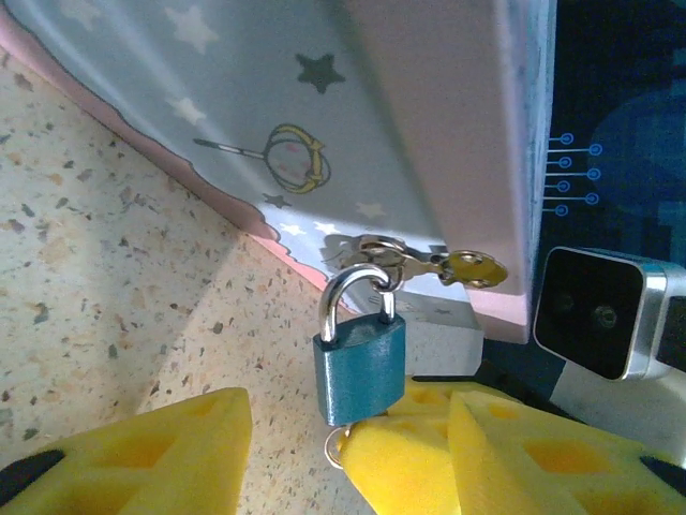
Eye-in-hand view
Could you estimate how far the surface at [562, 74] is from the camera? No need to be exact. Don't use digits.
six hundred forty-four millimetres
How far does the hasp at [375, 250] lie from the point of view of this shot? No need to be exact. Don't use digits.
one hundred four millimetres
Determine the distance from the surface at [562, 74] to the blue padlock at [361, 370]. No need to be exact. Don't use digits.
seven hundred nine millimetres
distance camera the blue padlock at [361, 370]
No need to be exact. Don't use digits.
one hundred four millimetres
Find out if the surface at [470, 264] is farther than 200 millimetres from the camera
no
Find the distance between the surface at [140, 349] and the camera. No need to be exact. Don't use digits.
ninety-three millimetres
